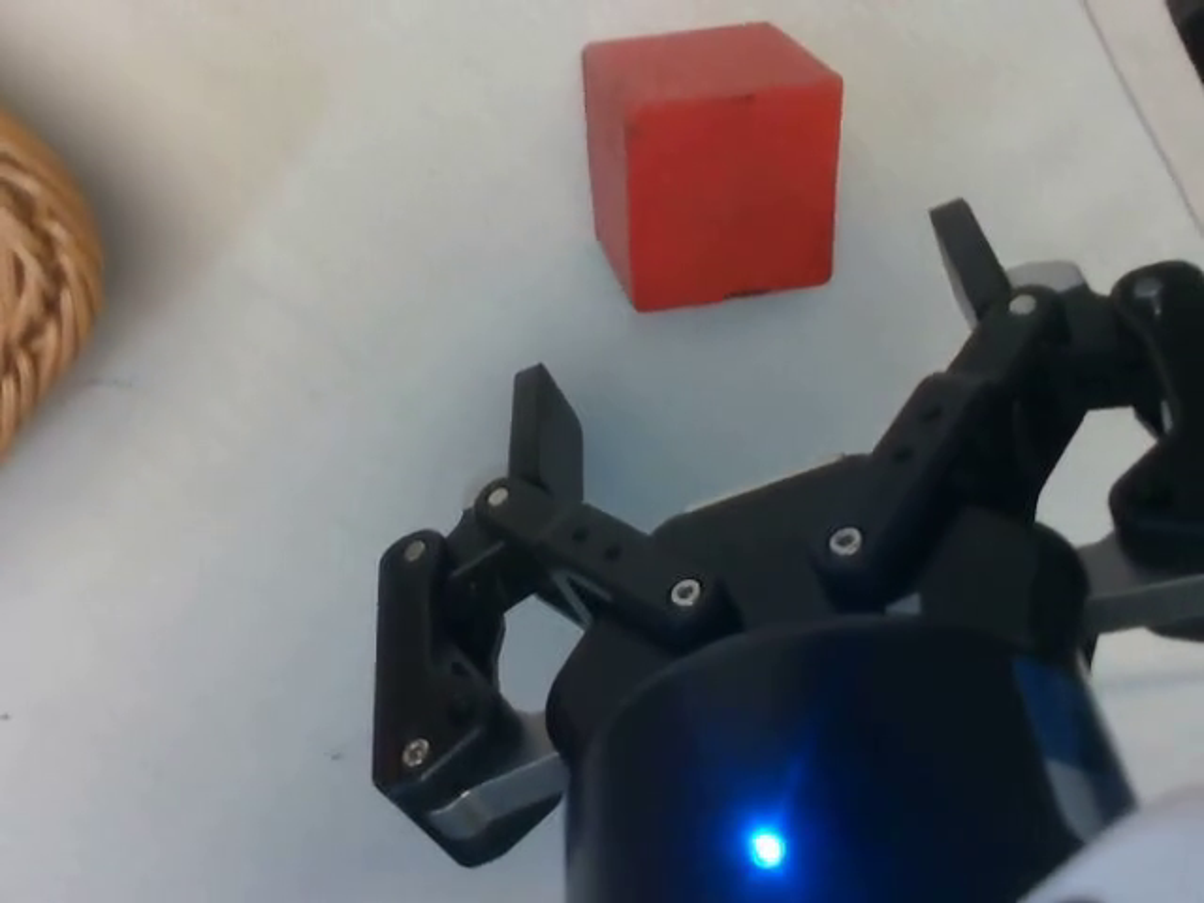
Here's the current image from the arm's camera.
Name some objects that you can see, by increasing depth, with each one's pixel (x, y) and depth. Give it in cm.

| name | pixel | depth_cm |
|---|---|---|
| brown wicker basket | [51, 279] | 22.8 |
| red cube | [713, 153] | 24.8 |

